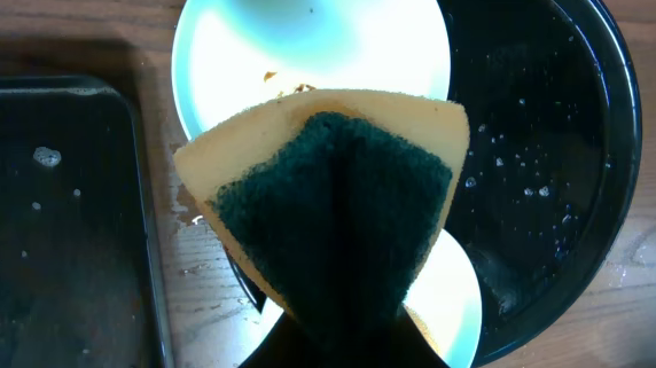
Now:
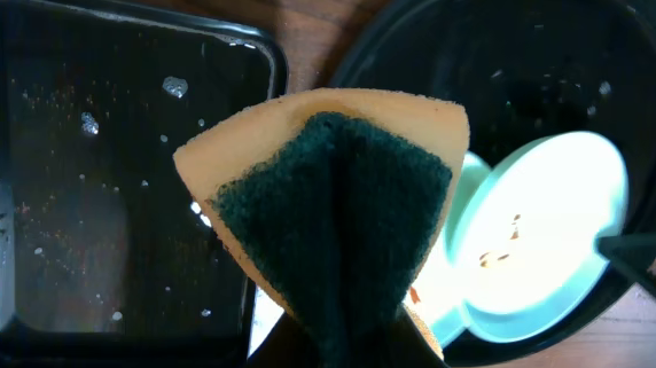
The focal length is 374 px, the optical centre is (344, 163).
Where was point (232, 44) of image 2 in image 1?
[86, 95]
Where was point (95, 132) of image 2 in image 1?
out of view
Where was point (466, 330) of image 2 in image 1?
hidden
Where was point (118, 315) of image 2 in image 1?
out of view
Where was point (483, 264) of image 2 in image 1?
hidden
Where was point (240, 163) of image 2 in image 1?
moved
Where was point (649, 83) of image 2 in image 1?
[550, 45]
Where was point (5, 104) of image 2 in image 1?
out of view
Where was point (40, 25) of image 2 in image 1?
out of view
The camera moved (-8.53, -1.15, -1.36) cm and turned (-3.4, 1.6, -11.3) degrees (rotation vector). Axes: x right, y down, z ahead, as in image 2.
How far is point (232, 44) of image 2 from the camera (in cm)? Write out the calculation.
Same point in image 1: (86, 95)
Lens distortion: small
Corrected for the turn = (86, 95) rotated by (3.4, -1.6, 11.3) degrees = (87, 18)
Shift in x = 87 - 232 = -145 px
Pixels from centre = 87 - 344 = -257 px
Depth = (focal length * move right - pixels from centre * move ahead) / shift = (374 * (-8.53) - (-257) * (-1.36)) / (-145) = (-3190.22 - 349.52) / (-145) = -3539.74 / (-145) = 24.4 cm
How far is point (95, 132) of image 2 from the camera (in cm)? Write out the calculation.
Same point in image 1: out of view, so can't triangulate
Depth by eye ~ 24.4 cm
